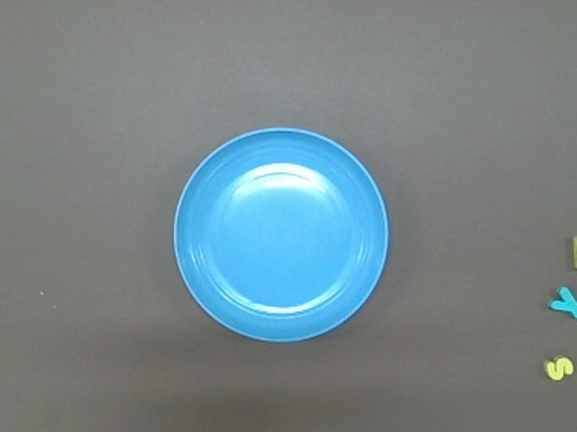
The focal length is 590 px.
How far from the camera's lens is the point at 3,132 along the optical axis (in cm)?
56.0

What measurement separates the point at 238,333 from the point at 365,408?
5.71 inches

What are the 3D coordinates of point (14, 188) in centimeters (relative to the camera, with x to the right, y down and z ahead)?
(-26.6, -2.7, 56.2)

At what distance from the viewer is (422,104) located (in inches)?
22.35

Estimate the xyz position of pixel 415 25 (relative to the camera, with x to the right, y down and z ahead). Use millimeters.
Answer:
(118, -177, 565)

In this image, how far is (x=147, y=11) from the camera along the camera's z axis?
1.835 ft

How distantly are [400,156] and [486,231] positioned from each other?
109 millimetres

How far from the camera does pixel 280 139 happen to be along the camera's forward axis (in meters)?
0.552

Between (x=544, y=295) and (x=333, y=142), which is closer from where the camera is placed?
(x=333, y=142)

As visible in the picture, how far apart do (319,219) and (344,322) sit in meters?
0.104

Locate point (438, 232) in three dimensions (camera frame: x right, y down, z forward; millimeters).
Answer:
(143, 17, 572)

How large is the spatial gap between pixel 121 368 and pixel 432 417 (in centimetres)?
31.1

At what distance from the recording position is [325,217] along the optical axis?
1.851ft

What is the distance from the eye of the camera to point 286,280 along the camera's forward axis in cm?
56.5

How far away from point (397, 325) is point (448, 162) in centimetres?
16.3

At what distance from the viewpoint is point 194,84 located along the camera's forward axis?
56.3 centimetres

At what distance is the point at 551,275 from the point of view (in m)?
0.575

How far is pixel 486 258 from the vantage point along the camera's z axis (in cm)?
57.4

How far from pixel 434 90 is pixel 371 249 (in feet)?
0.526
